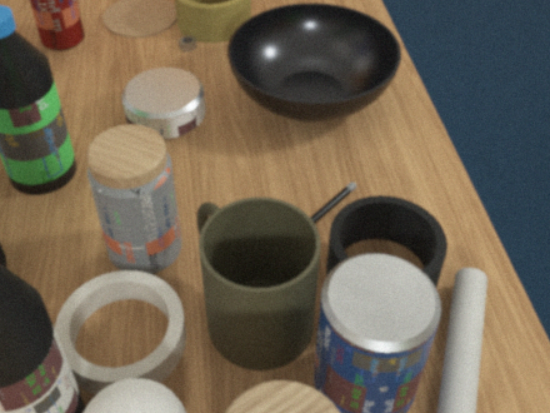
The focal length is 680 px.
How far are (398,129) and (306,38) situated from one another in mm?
160

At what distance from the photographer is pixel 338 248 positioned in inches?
21.23

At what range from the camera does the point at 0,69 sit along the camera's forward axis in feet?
1.782

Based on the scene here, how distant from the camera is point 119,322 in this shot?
0.547m

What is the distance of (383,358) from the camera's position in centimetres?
41.8

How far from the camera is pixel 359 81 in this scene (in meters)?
0.746

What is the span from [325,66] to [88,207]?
314 mm

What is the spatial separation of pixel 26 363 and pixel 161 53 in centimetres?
49.6

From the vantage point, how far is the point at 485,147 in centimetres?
206.4

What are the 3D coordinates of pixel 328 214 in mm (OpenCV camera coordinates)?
(48, 7, 627)

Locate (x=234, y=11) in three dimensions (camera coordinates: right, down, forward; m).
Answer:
(-0.047, -0.228, 0.790)

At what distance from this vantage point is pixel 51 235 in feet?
1.990

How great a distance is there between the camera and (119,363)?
0.523 meters
